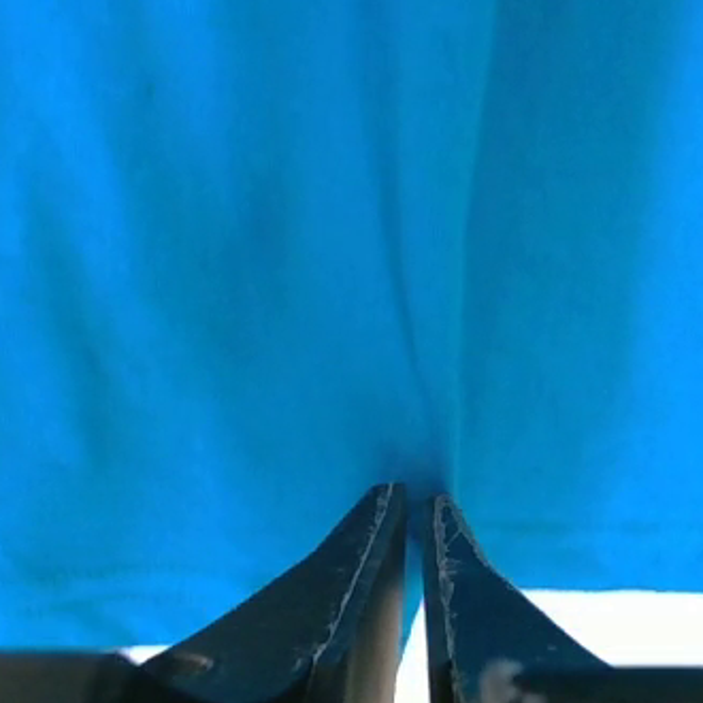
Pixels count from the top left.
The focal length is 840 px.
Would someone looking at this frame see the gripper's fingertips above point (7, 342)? No.
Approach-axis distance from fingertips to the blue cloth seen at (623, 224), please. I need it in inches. Looks like 1.6 inches.
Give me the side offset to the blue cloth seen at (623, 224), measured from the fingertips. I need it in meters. That's 0.037 meters to the right.
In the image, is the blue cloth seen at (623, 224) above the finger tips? Yes.
